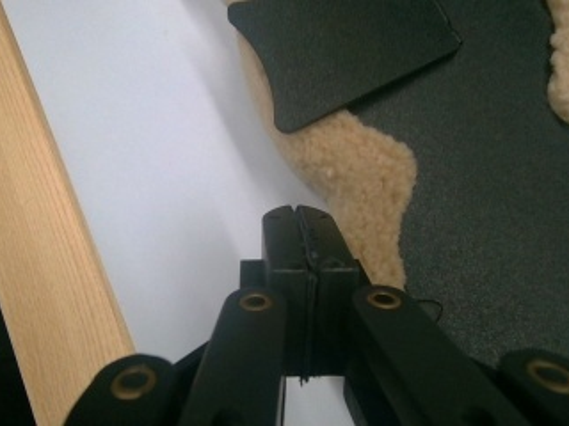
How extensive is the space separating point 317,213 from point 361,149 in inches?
1.17

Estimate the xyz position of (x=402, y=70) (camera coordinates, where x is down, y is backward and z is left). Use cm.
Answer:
(-4.8, -13.1, -3.9)

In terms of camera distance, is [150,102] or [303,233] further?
[150,102]

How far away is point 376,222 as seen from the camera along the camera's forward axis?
115mm

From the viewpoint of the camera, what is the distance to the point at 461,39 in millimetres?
136

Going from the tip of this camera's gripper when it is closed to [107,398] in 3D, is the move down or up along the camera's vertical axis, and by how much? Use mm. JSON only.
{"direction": "down", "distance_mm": 19}

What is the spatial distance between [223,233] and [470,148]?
9.0 cm

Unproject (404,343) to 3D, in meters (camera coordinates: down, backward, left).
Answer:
(0.020, -0.061, -0.018)

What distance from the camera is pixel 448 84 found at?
0.133 meters

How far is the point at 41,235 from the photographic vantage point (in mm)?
164

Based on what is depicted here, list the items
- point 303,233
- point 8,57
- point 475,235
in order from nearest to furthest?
point 303,233, point 475,235, point 8,57

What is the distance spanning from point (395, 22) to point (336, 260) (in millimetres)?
95

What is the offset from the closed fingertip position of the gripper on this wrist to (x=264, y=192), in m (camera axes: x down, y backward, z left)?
(-0.014, -0.038, 0.010)

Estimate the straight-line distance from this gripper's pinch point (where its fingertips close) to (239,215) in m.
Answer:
0.041

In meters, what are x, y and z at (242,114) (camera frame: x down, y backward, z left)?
(-0.040, -0.157, 0.017)

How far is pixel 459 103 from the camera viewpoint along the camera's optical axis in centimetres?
13.1

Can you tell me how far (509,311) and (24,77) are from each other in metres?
0.226

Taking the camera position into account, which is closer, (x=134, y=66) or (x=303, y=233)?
(x=303, y=233)

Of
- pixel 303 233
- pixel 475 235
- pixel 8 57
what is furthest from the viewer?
pixel 8 57

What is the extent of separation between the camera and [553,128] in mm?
130

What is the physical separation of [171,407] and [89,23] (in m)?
0.172

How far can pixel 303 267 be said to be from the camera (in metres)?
0.080

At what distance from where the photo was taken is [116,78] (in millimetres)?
159

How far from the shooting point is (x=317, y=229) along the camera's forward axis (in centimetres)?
9.5

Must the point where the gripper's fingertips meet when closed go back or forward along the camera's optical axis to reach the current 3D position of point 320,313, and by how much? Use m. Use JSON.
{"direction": "back", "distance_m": 0.033}

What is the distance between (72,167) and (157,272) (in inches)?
2.21

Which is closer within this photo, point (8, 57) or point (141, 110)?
point (141, 110)
